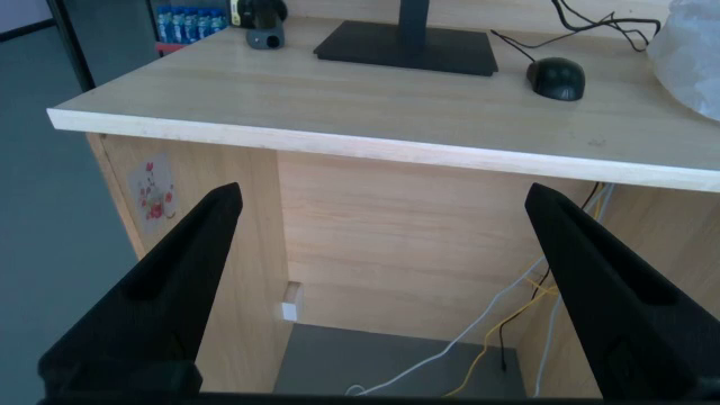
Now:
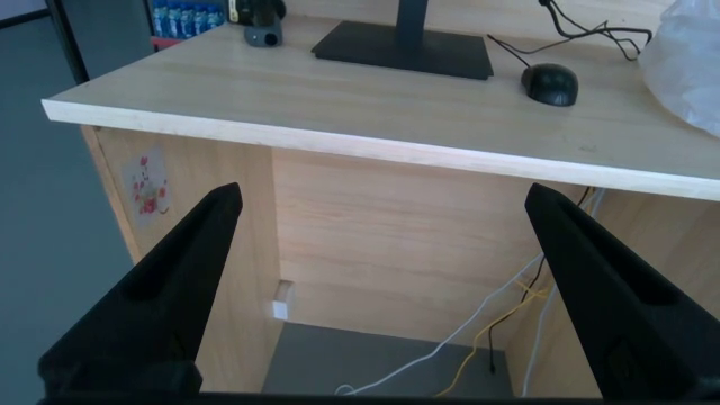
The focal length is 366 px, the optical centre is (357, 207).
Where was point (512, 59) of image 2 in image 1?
[517, 54]
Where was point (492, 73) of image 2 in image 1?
[496, 69]
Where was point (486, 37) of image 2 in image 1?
[490, 33]
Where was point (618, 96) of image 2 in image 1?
[626, 88]
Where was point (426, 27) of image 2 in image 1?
[429, 25]
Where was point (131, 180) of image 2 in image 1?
[137, 186]
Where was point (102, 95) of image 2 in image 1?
[107, 102]
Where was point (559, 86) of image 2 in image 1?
[565, 80]
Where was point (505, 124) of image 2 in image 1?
[511, 120]
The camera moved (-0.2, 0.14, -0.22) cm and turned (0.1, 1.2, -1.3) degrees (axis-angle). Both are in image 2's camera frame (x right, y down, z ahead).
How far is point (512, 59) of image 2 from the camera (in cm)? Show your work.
In image 1: (517, 54)
Lens distortion: small
With the camera's turn undone = (517, 54) rotated by (-0.1, -1.2, 1.3) degrees = (511, 60)
Shift in x = 511 - 512 = -1 px, too small to triangulate
Estimated depth ≈ 50.3 cm
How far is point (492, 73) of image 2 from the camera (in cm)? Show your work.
In image 1: (496, 69)
Lens distortion: small
With the camera's turn undone = (496, 69) rotated by (-0.1, -1.2, 1.3) degrees = (490, 74)
Shift in x = 490 - 492 = -2 px, too small to triangulate
Estimated depth ≈ 42.9 cm
